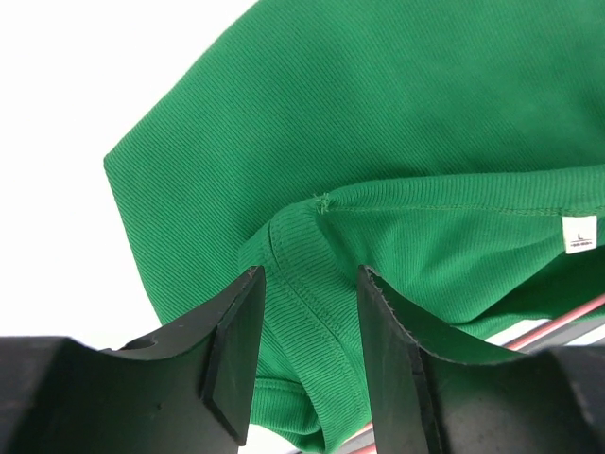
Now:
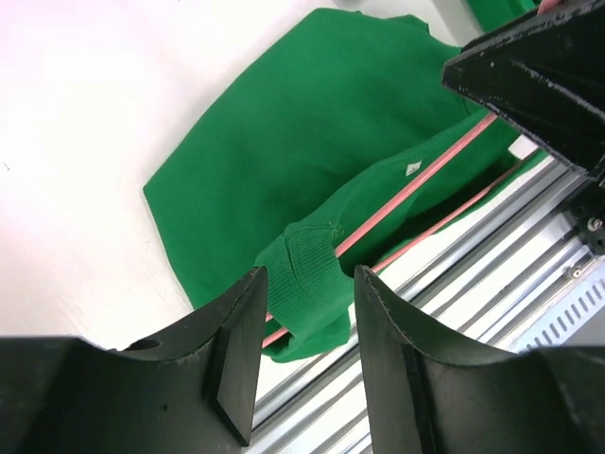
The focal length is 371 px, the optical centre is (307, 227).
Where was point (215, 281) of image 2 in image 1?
hidden
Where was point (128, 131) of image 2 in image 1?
[81, 42]
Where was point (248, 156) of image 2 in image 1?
[294, 128]
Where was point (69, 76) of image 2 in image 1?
out of view
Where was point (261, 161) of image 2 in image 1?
[316, 140]
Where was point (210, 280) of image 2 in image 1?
hidden
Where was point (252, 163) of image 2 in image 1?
[300, 141]
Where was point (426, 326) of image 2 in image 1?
on the gripper
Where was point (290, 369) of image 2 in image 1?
hidden
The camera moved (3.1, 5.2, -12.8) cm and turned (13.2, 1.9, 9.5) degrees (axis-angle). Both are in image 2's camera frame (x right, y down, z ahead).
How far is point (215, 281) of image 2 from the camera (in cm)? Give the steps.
Match in image 1: hidden, so can't triangulate
Depth by eye ≈ 29.2 cm
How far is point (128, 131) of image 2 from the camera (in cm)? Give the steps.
Match in image 1: (81, 42)
Lens distortion: small
With the camera's turn undone = (81, 42) rotated by (-13.2, -1.9, -9.5) degrees = (61, 174)
Disparity in x = 61 − 128 = -67 px
Pixels from centre = 61 − 307 = -246 px
Depth = (focal length × move right − pixels from centre × move ahead) / disparity = (371 × 3.1 − (-246) × (-12.8)) / (-67) = (1150.1 − 3148.8) / (-67) = -1998.7 / (-67) = 29.8 cm
